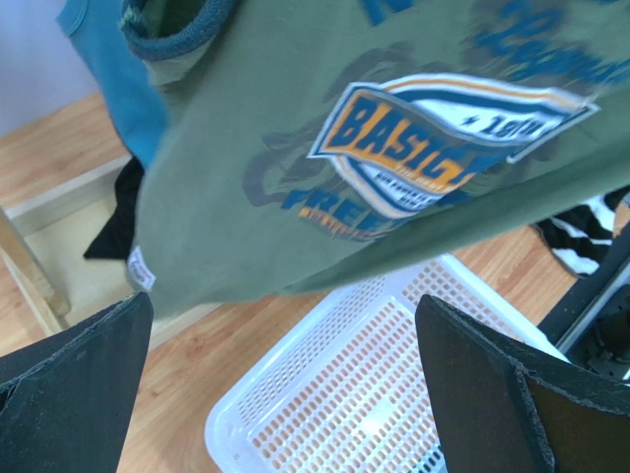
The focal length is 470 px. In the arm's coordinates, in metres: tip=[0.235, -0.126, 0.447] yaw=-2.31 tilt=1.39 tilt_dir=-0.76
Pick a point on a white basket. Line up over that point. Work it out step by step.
White basket: at (323, 434)
Spot straight below the gripper: (242, 452)
Offset right in the image ≈ 0.093 m
Offset up in the image ≈ 0.026 m
Image right, in the arm's axes = (cos(yaw), sin(yaw)) = (cos(-2.31), sin(-2.31)) = (-0.674, -0.739)
Image up, in the arm's axes = (-sin(yaw), cos(yaw)) = (0.739, -0.674)
Move = offset right × image right + offset up × image up = 0.093 × (-0.674, -0.739) + 0.026 × (0.739, -0.674) = (-0.043, -0.086) m
Goal = tip + move = (0.235, -0.126) + (-0.043, -0.086) = (0.192, -0.212) m
Length of the move = √((-0.043)² + (-0.086)²) = 0.096 m
Already lined up (within 0.02 m)? 0.096 ≥ 0.02, so no
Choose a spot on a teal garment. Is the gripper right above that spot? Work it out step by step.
Teal garment: at (89, 17)
Spot straight below the gripper: (242, 452)
Offset right in the image ≈ -0.167 m
Offset up in the image ≈ 0.336 m
Image right, in the arm's axes = (cos(yaw), sin(yaw)) = (cos(-2.31), sin(-2.31)) = (-0.674, -0.739)
Image up, in the arm's axes = (-sin(yaw), cos(yaw)) = (0.739, -0.674)
Move = offset right × image right + offset up × image up = -0.167 × (-0.674, -0.739) + 0.336 × (0.739, -0.674) = (0.361, -0.103) m
Goal = tip + move = (0.235, -0.126) + (0.361, -0.103) = (0.596, -0.229) m
Length of the move = √(0.361² + (-0.103)²) = 0.375 m
Lined up (within 0.02 m)? 0.375 ≥ 0.02, so no
